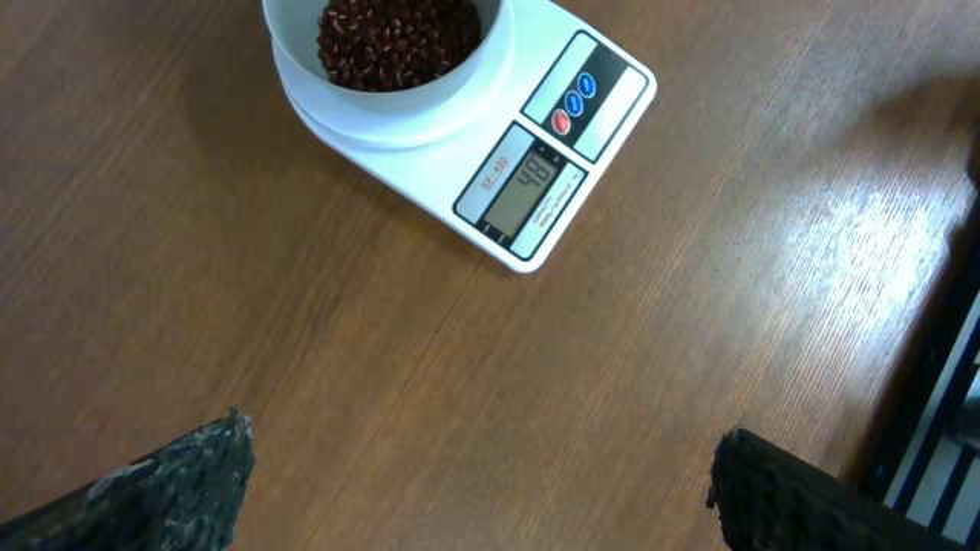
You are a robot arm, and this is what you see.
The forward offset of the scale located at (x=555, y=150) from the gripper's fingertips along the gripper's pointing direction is 23.2 cm.
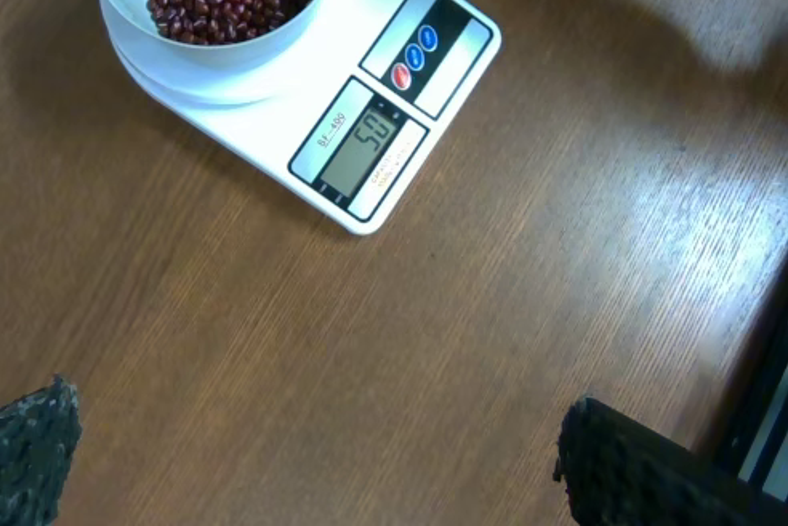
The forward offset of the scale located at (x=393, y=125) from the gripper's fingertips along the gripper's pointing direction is 22.6 cm.
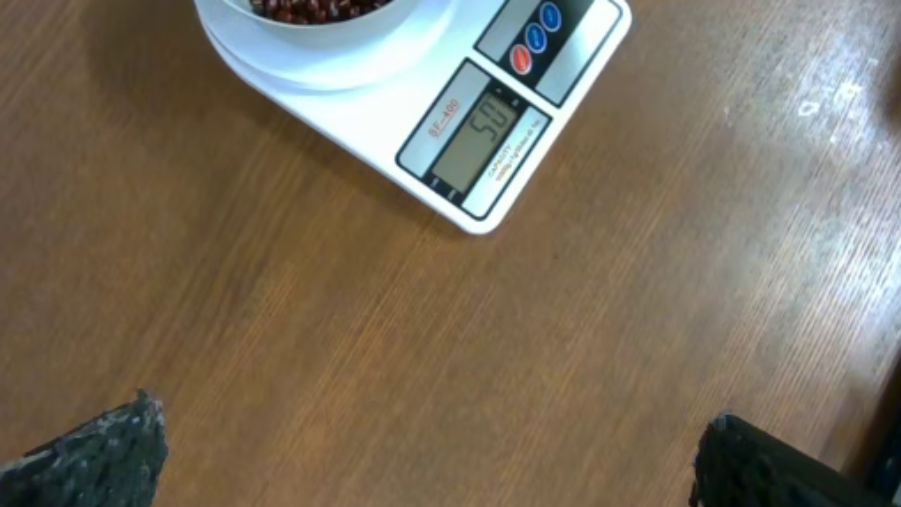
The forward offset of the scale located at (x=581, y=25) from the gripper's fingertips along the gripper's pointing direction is 25.5 cm.
